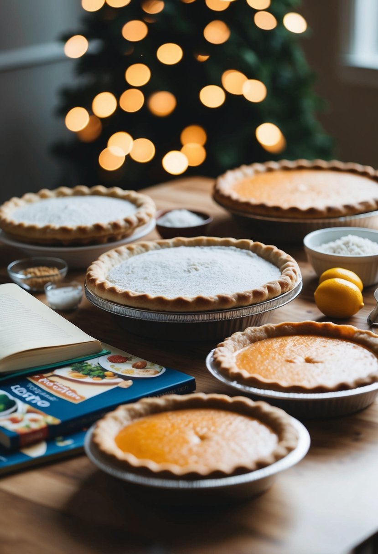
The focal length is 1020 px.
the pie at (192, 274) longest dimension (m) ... 0.3
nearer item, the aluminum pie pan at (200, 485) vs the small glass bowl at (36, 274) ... aluminum pie pan
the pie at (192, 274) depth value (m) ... 1.3
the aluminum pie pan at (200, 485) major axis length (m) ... 0.2
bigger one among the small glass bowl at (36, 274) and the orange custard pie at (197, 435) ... orange custard pie
